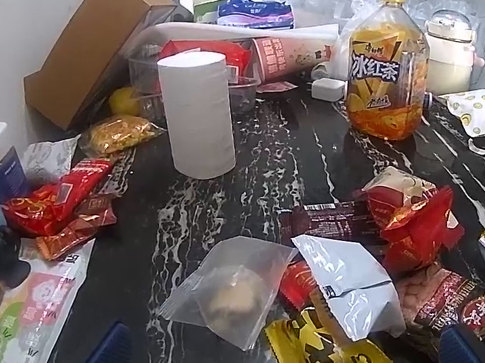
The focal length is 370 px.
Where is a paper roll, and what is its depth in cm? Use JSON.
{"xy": [194, 87], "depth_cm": 34.5}
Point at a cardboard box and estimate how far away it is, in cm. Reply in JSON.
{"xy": [83, 68], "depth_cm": 44.2}
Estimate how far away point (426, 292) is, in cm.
22.5
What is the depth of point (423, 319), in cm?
21.0
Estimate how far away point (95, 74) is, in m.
0.451
